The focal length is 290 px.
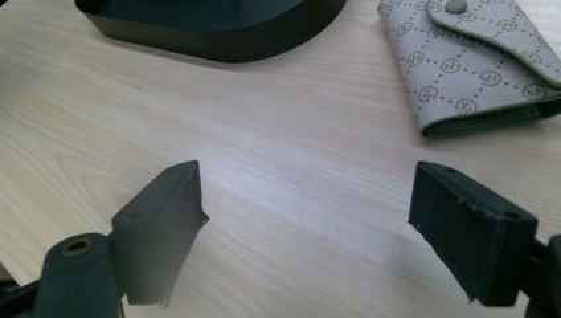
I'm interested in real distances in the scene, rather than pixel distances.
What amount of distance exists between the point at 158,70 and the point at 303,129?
0.483 feet

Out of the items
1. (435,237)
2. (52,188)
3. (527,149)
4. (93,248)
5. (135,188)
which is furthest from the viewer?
(52,188)

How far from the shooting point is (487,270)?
0.067m

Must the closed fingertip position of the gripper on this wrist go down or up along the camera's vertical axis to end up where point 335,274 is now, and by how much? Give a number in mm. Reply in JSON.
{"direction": "down", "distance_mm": 44}

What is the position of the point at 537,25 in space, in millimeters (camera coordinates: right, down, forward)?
(148, -77, 164)

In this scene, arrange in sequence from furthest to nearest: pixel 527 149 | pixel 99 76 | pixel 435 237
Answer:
pixel 99 76 > pixel 527 149 > pixel 435 237

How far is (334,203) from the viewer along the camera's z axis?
146mm

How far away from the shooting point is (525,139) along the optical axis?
0.445 ft

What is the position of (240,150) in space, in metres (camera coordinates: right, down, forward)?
(-0.024, -0.006, 0.179)

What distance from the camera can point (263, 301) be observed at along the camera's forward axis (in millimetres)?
133

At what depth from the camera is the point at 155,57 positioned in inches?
9.95

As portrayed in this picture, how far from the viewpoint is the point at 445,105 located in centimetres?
13.5

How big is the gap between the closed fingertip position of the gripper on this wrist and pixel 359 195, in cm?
4.6

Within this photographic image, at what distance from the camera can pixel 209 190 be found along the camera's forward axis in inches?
6.71

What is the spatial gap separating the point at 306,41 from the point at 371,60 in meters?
0.051

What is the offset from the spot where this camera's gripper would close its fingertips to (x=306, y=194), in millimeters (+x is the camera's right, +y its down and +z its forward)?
(5, 10, 41)

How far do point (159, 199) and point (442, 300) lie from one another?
0.115 m

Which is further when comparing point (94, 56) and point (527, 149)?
point (94, 56)

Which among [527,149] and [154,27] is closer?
[527,149]

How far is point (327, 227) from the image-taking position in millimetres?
142

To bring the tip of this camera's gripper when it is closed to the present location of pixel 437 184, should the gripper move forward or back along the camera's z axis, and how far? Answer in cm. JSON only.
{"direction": "back", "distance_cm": 2.9}

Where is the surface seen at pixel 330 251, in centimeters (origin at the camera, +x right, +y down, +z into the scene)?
(2.4, 4.3, 13.6)

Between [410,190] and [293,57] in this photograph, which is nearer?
[410,190]

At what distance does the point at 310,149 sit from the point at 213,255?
0.078 meters

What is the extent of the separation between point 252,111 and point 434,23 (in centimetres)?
11.7

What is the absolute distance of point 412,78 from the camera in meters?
0.150

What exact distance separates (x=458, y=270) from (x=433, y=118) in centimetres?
8.0
